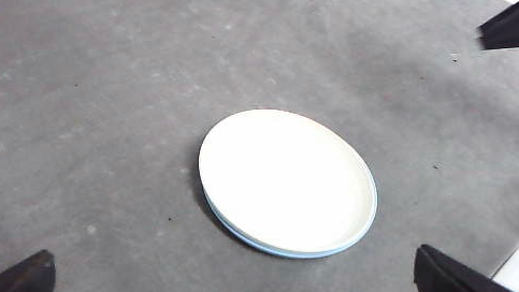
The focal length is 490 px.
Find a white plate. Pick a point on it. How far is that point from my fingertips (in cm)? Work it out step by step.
Where the fingertips would meet: at (240, 261), depth ≈ 12.3 cm
White plate: at (287, 186), depth ≈ 56.2 cm
Ahead = object depth - fingertip depth = 56.2 - 12.3 = 43.9 cm
Right of the fingertips ≈ 5.7 cm
Down from the fingertips ≈ 1.9 cm
Total distance = √(ahead² + right² + down²) = √(43.9² + 5.7² + 1.9²) = 44.3 cm
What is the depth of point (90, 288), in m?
0.46
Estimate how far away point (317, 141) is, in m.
0.61
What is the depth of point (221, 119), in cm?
63.9
